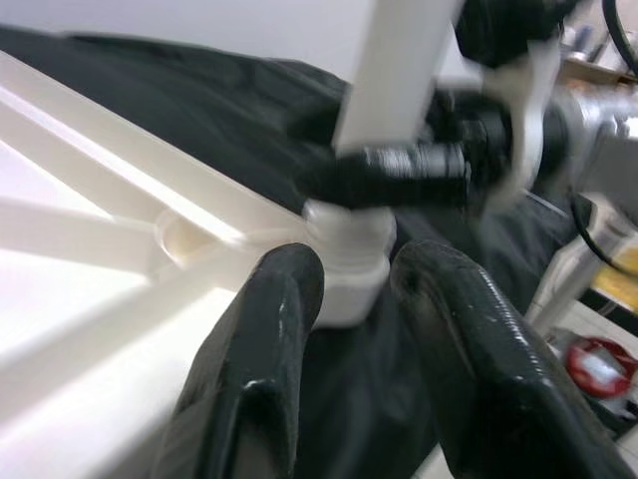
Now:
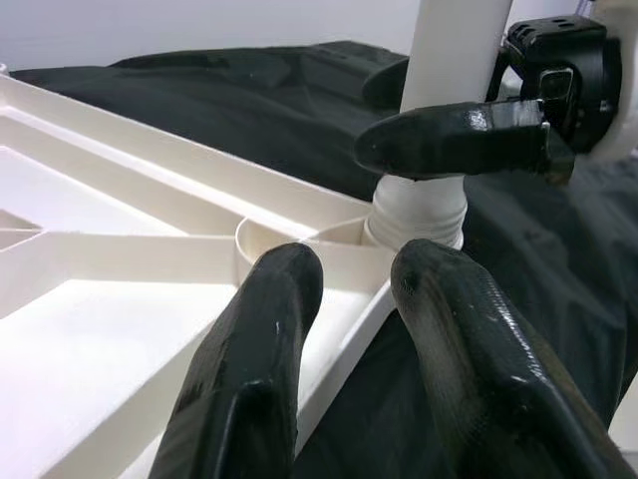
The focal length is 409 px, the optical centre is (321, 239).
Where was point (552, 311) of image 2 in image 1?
hidden
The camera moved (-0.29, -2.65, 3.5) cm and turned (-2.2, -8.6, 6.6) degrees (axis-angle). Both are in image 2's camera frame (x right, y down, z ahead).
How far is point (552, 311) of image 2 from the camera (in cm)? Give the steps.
Match in image 1: hidden, so can't triangulate
Depth by eye ~ 21.0 cm
